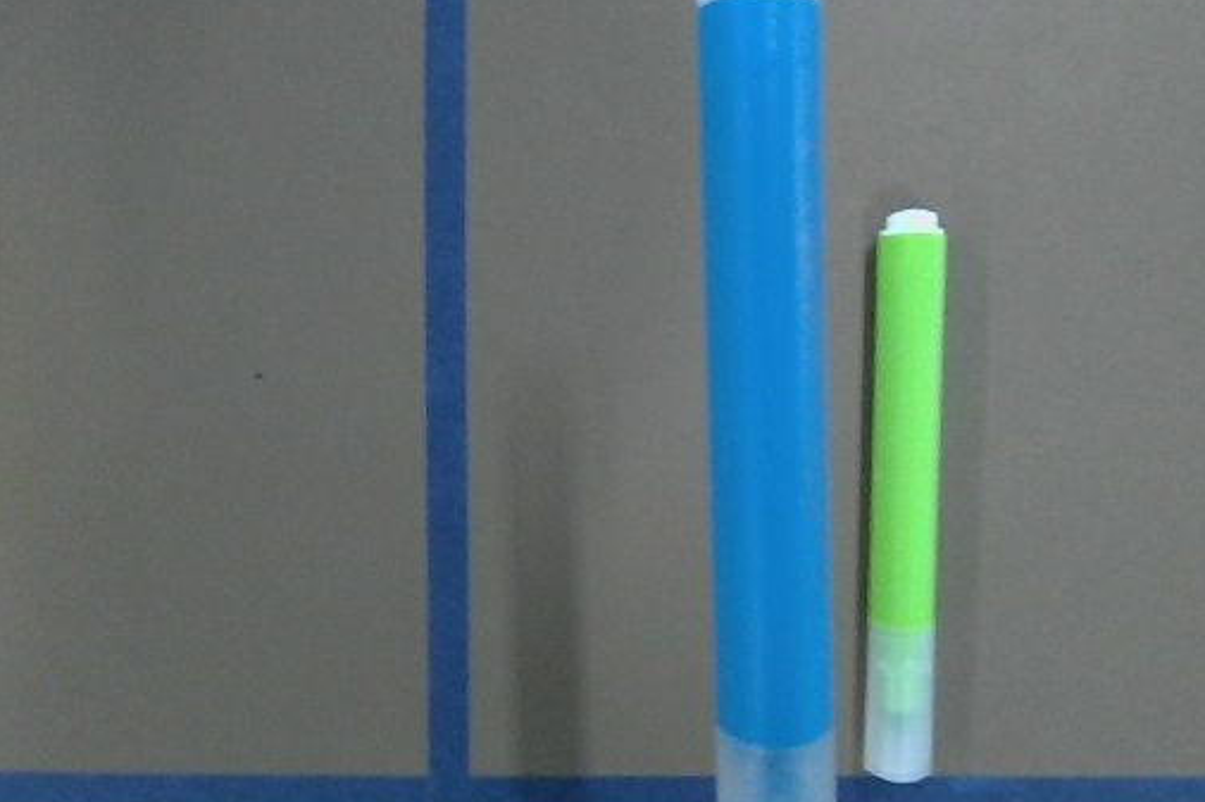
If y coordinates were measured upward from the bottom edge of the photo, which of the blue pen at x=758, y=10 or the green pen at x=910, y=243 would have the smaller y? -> the green pen
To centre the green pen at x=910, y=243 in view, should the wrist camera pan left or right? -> right
